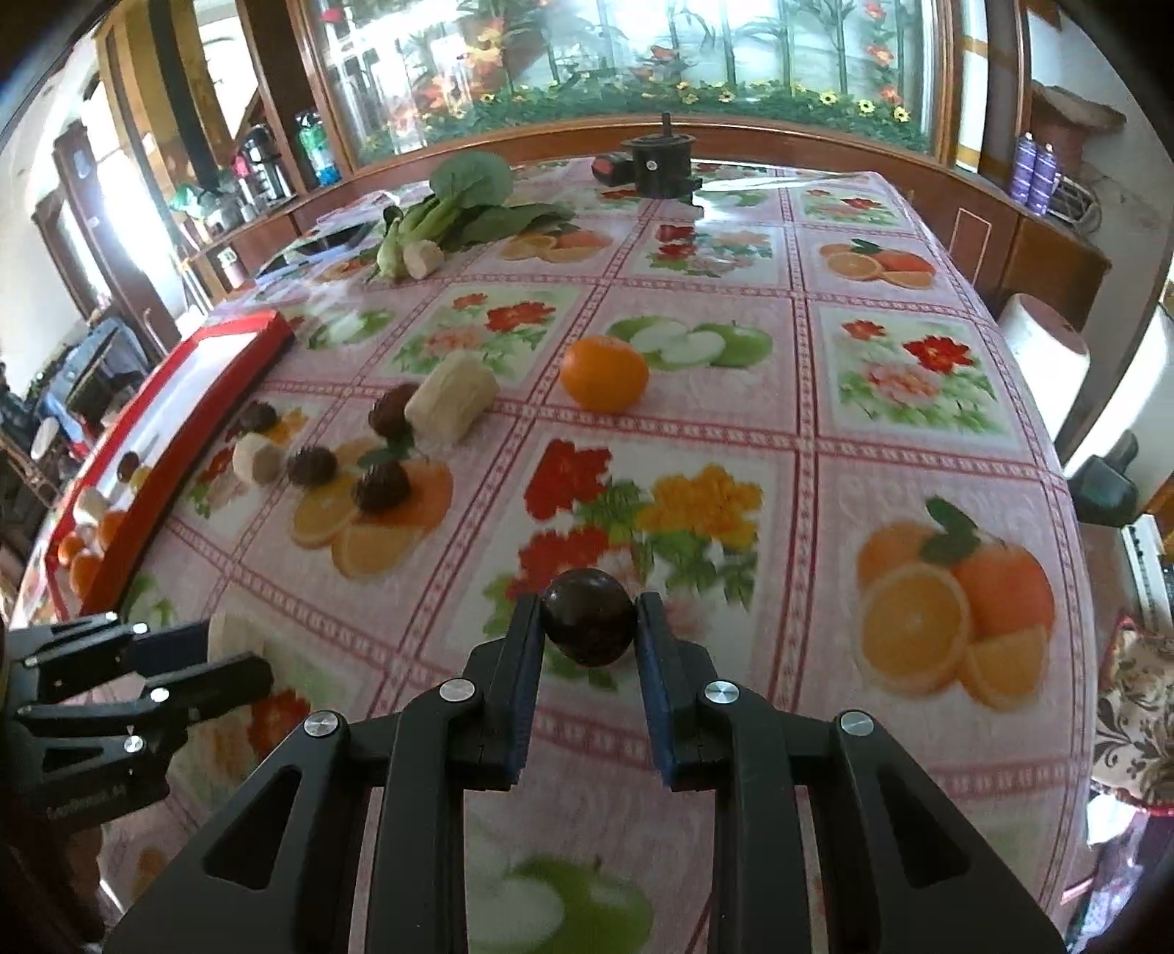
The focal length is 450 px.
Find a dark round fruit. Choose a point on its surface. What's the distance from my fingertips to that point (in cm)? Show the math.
Where the fingertips would meet: at (586, 614), depth ≈ 12.9 cm
Dark round fruit: at (587, 616), depth ≈ 10.9 cm
Forward = object depth − fingertip depth = 10.9 − 12.9 = -2.0 cm
Right of the fingertips ≈ 0.0 cm
Down from the fingertips ≈ -0.5 cm
Total distance = √(forward² + right² + down²) = √((-2.0)² + 0.0² + (-0.5)²) = 2.1 cm
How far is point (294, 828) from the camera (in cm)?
4.0
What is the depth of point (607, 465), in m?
0.18
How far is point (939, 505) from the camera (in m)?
0.13
